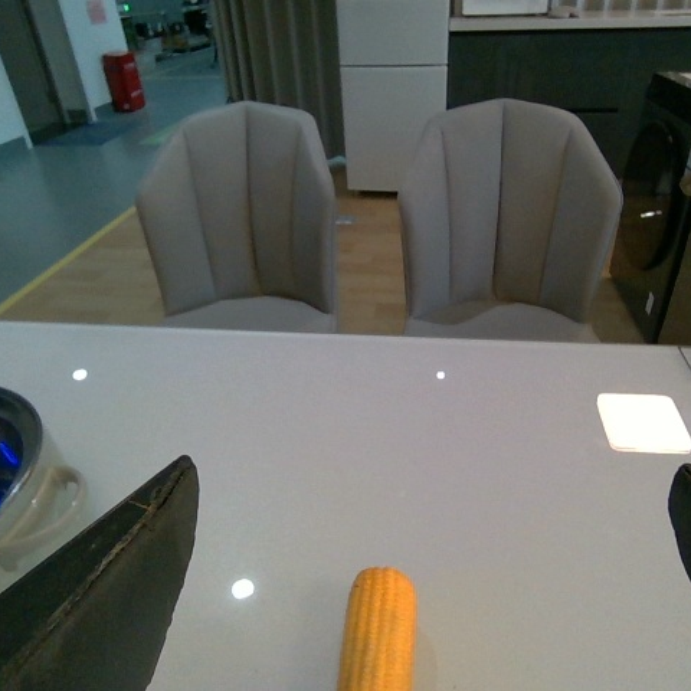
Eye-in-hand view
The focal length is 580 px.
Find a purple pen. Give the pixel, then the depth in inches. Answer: No purple pen in view, so I can't say.
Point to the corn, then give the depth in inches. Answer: column 379, row 626, 15 in
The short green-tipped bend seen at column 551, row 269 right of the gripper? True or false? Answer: I can't find the short green-tipped bend in this picture.
